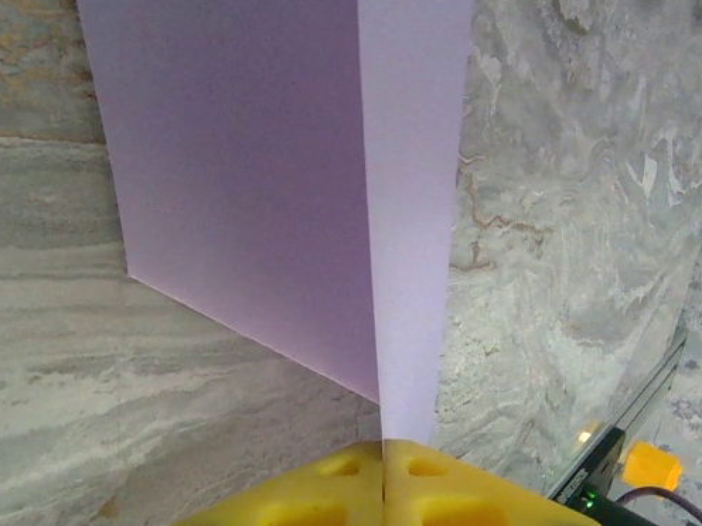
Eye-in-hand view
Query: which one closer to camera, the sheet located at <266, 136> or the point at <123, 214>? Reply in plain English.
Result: Looking at the sheet located at <266, 136> and the point at <123, 214>, the camera sits closer to the sheet located at <266, 136>.
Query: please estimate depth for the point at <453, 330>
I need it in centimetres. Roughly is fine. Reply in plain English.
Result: The point at <453, 330> appears at a camera distance of 19 cm.
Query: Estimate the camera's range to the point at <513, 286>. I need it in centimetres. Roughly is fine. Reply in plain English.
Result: The point at <513, 286> has a depth from the camera of 22 cm.
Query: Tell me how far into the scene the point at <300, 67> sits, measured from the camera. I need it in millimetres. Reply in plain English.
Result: The point at <300, 67> is at a depth of 61 mm.
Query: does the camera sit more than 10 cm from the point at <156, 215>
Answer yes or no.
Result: No.
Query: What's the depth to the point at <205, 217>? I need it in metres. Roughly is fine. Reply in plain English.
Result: Looking through the camera, the point at <205, 217> is about 0.08 m away.
